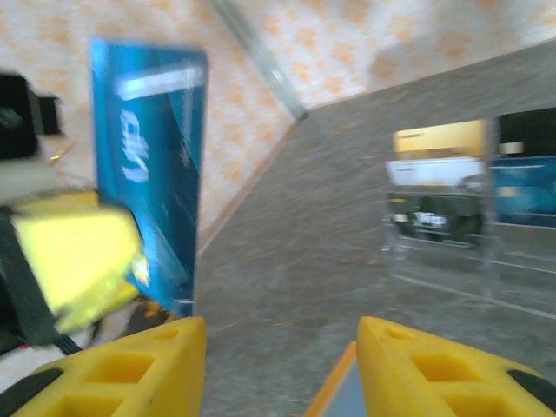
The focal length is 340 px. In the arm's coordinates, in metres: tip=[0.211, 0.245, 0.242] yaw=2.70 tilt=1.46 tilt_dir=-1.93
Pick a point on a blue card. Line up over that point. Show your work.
Blue card: at (152, 175)
Spot straight below the gripper: below the image
Error right in the image ≈ -0.015 m
Error up in the image ≈ 0.035 m
Image right, in the arm's axes = (cos(yaw), sin(yaw)) = (cos(2.70), sin(2.70)) = (-0.904, 0.427)
Image up, in the arm's axes = (-sin(yaw), cos(yaw)) = (-0.427, -0.904)
Move = error right · image right + error up · image up = -0.015 · (-0.904, 0.427) + 0.035 · (-0.427, -0.904) = (-0.001, -0.038) m
New position = tip + move = (0.211, 0.245) + (-0.001, -0.038) = (0.210, 0.207) m
Length of the move = √((-0.001)² + (-0.038)²) = 0.038 m
Already lined up (within 0.02 m)? 0.038 ≥ 0.02, so no
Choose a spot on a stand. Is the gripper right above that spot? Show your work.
Stand: at (468, 191)
Spot straight below the gripper: below the image
Error right in the image ≈ 0.087 m
Error up in the image ≈ 0.192 m
Image right, in the arm's axes = (cos(yaw), sin(yaw)) = (cos(2.70), sin(2.70)) = (-0.904, 0.427)
Image up, in the arm's axes = (-sin(yaw), cos(yaw)) = (-0.427, -0.904)
Move = error right · image right + error up · image up = 0.087 · (-0.904, 0.427) + 0.192 · (-0.427, -0.904) = (-0.161, -0.136) m
New position = tip + move = (0.211, 0.245) + (-0.161, -0.136) = (0.050, 0.109) m
Length of the move = √((-0.161)² + (-0.136)²) = 0.211 m
Lined up (within 0.02 m)? 0.211 ≥ 0.02, so no
